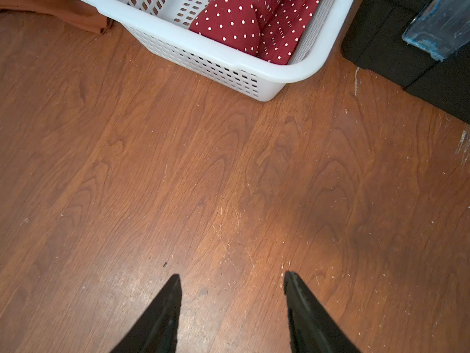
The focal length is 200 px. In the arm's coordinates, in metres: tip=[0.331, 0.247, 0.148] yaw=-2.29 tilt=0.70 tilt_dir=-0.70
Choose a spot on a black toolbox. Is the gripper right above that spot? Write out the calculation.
Black toolbox: at (466, 80)
Spot straight below the gripper: (243, 252)
Offset right in the image ≈ 0.229 m
Offset up in the image ≈ 0.166 m
Image right, in the arm's axes = (cos(yaw), sin(yaw)) = (cos(-2.29), sin(-2.29)) = (-0.659, -0.752)
Image up, in the arm's axes = (-sin(yaw), cos(yaw)) = (0.752, -0.659)
Move = offset right × image right + offset up × image up = 0.229 × (-0.659, -0.752) + 0.166 × (0.752, -0.659) = (-0.026, -0.282) m
Goal = tip + move = (0.331, 0.247) + (-0.026, -0.282) = (0.305, -0.035) m
Distance to move = √((-0.026)² + (-0.282)²) = 0.283 m
Lined up (within 0.02 m)? 0.283 ≥ 0.02, so no
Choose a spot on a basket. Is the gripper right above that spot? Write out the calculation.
Basket: at (268, 72)
Spot straight below the gripper: (243, 252)
Offset right in the image ≈ 0.020 m
Offset up in the image ≈ 0.140 m
Image right, in the arm's axes = (cos(yaw), sin(yaw)) = (cos(-2.29), sin(-2.29)) = (-0.659, -0.752)
Image up, in the arm's axes = (-sin(yaw), cos(yaw)) = (0.752, -0.659)
Move = offset right × image right + offset up × image up = 0.020 × (-0.659, -0.752) + 0.140 × (0.752, -0.659) = (0.092, -0.107) m
Goal = tip + move = (0.331, 0.247) + (0.092, -0.107) = (0.423, 0.140) m
Distance to move = √(0.092² + (-0.107)²) = 0.141 m
Lined up (within 0.02 m)? 0.141 ≥ 0.02, so no
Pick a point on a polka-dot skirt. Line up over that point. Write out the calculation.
Polka-dot skirt: at (237, 27)
Spot straight below the gripper: (243, 252)
Offset right in the image ≈ -0.007 m
Offset up in the image ≈ 0.230 m
Image right, in the arm's axes = (cos(yaw), sin(yaw)) = (cos(-2.29), sin(-2.29)) = (-0.659, -0.752)
Image up, in the arm's axes = (-sin(yaw), cos(yaw)) = (0.752, -0.659)
Move = offset right × image right + offset up × image up = -0.007 × (-0.659, -0.752) + 0.230 × (0.752, -0.659) = (0.178, -0.146) m
Goal = tip + move = (0.331, 0.247) + (0.178, -0.146) = (0.509, 0.101) m
Distance to move = √(0.178² + (-0.146)²) = 0.230 m
Lined up before moving (within 0.02 m)? 0.230 ≥ 0.02, so no
